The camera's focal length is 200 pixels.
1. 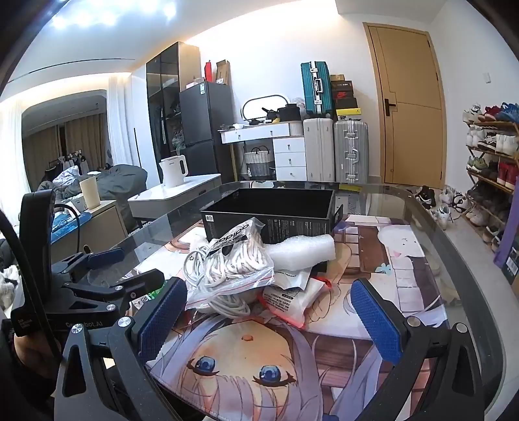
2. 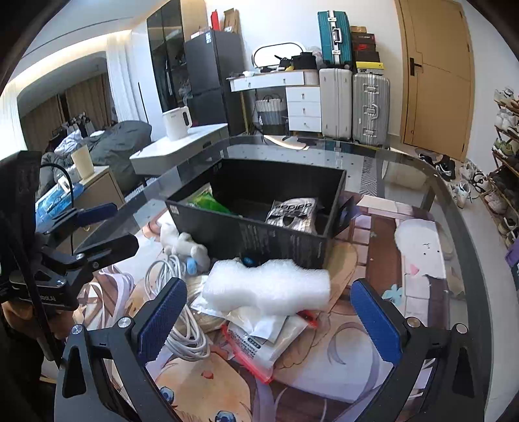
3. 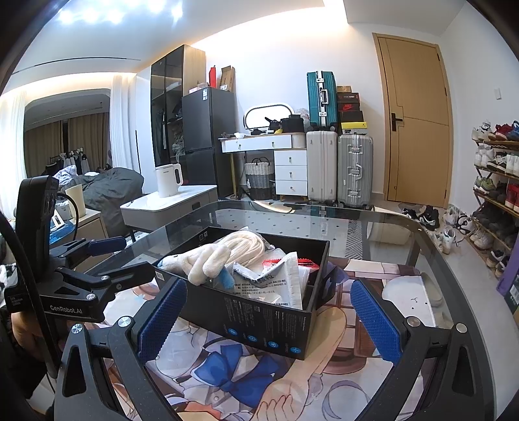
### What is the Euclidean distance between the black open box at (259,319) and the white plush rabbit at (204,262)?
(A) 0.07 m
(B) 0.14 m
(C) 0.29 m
(A)

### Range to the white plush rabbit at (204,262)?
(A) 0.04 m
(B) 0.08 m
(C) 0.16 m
(C)

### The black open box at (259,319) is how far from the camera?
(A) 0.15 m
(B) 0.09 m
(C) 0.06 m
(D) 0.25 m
(A)

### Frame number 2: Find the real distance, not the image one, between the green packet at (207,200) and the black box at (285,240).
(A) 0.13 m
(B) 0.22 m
(A)

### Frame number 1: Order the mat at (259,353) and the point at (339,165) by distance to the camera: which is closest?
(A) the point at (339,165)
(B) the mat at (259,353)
(B)

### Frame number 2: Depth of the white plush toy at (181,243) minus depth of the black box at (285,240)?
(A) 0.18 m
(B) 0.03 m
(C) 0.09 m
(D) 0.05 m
(D)

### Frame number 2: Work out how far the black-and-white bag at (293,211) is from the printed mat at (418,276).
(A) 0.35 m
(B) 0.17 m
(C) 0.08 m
(B)

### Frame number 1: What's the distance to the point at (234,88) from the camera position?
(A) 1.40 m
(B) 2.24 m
(B)

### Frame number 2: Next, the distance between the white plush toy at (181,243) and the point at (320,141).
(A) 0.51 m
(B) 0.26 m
(A)

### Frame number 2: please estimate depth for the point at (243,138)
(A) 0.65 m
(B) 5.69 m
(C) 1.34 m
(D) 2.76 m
(A)

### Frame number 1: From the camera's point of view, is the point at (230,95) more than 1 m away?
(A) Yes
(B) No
(A)

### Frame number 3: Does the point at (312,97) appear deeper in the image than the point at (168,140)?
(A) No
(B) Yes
(A)

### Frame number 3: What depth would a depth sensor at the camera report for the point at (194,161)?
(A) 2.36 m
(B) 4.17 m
(A)

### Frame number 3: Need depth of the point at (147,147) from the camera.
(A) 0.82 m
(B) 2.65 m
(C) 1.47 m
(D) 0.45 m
(B)

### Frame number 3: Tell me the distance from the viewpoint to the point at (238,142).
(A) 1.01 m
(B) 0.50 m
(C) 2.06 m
(C)

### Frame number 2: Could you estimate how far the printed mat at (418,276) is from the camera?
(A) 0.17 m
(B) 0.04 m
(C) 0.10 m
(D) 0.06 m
(A)

